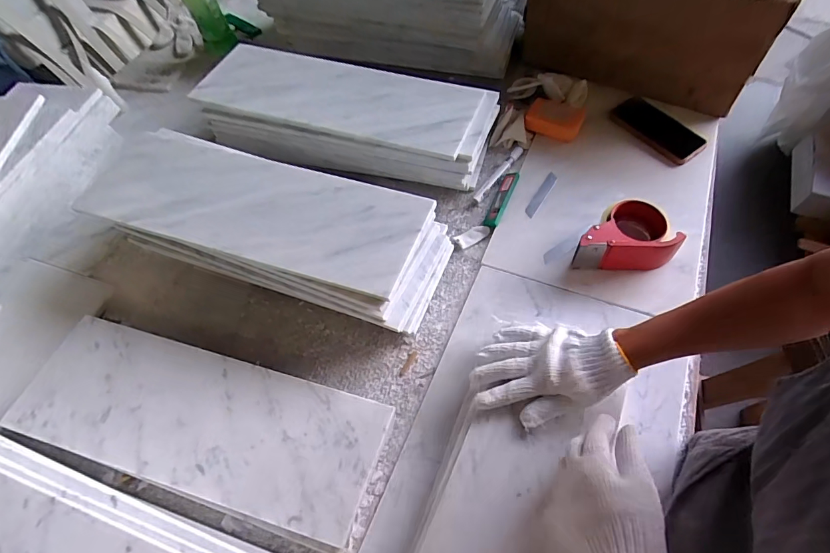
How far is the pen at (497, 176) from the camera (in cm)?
72.7
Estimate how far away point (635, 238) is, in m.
0.588
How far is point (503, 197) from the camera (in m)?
0.690
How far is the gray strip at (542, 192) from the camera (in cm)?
68.6
